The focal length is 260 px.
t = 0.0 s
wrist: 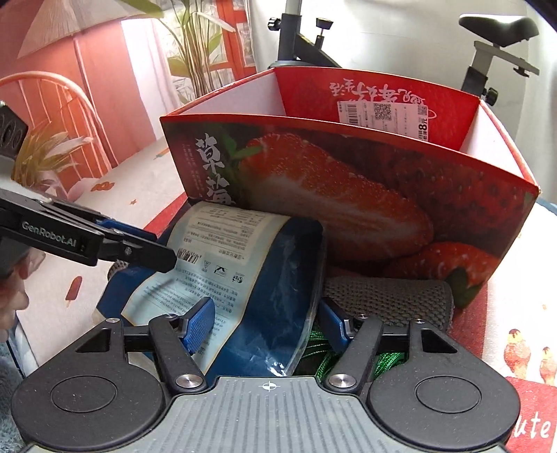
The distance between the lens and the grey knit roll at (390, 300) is 0.149m.
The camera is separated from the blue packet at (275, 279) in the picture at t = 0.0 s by 0.162m.
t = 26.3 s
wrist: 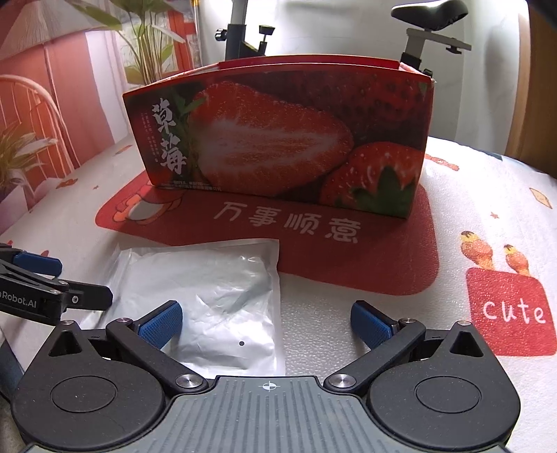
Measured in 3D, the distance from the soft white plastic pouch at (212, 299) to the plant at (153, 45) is 0.726m.
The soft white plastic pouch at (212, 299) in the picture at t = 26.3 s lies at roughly 0.165m from the camera.
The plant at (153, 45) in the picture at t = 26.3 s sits 0.507m from the camera.
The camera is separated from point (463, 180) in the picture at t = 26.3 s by 0.256m.
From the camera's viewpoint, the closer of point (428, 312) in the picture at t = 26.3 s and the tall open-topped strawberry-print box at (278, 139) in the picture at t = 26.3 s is point (428, 312) in the picture at t = 26.3 s.
